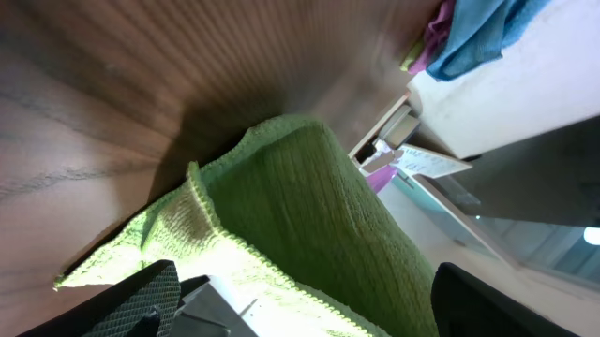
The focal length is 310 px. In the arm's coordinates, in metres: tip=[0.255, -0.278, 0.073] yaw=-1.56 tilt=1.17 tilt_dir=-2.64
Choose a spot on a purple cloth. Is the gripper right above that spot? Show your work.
Purple cloth: at (436, 33)
Where the gripper would land: (119, 100)
Error right in the image ≈ 0.323 m
Error up in the image ≈ -0.275 m, ignoring height (the point only appears above the landing spot because of the viewpoint)
Image right, in the arm's axes = (cos(yaw), sin(yaw)) = (cos(-1.56), sin(-1.56)) = (0.011, -1.000)
Image up, in the arm's axes = (-sin(yaw), cos(yaw)) = (1.000, 0.011)
Move = error right · image right + error up · image up = 0.323 · (0.011, -1.000) + (-0.275) · (1.000, 0.011) = (-0.271, -0.326) m
Goal = tip + move = (0.255, -0.278) + (-0.271, -0.326) = (-0.016, -0.604) m
Distance to move = √((-0.271)² + (-0.326)²) = 0.424 m
Lined up (within 0.02 m)? 0.424 ≥ 0.02, so no
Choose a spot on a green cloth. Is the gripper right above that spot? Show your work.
Green cloth: at (276, 223)
Where the gripper would land: (119, 100)
Error right in the image ≈ 0.001 m
Error up in the image ≈ -0.101 m
Image right, in the arm's axes = (cos(yaw), sin(yaw)) = (cos(-1.56), sin(-1.56)) = (0.011, -1.000)
Image up, in the arm's axes = (-sin(yaw), cos(yaw)) = (1.000, 0.011)
Move = error right · image right + error up · image up = 0.001 · (0.011, -1.000) + (-0.101) · (1.000, 0.011) = (-0.101, -0.002) m
Goal = tip + move = (0.255, -0.278) + (-0.101, -0.002) = (0.154, -0.280) m
Distance to move = √((-0.101)² + (-0.002)²) = 0.101 m
Lined up (within 0.02 m)? 0.101 ≥ 0.02, so no
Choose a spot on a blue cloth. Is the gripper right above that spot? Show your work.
Blue cloth: at (490, 21)
Where the gripper would land: (119, 100)
Error right in the image ≈ 0.352 m
Error up in the image ≈ -0.239 m, ignoring height (the point only appears above the landing spot because of the viewpoint)
Image right, in the arm's axes = (cos(yaw), sin(yaw)) = (cos(-1.56), sin(-1.56)) = (0.011, -1.000)
Image up, in the arm's axes = (-sin(yaw), cos(yaw)) = (1.000, 0.011)
Move = error right · image right + error up · image up = 0.352 · (0.011, -1.000) + (-0.239) · (1.000, 0.011) = (-0.235, -0.355) m
Goal = tip + move = (0.255, -0.278) + (-0.235, -0.355) = (0.020, -0.633) m
Distance to move = √((-0.235)² + (-0.355)²) = 0.426 m
Lined up (within 0.02 m)? 0.426 ≥ 0.02, so no
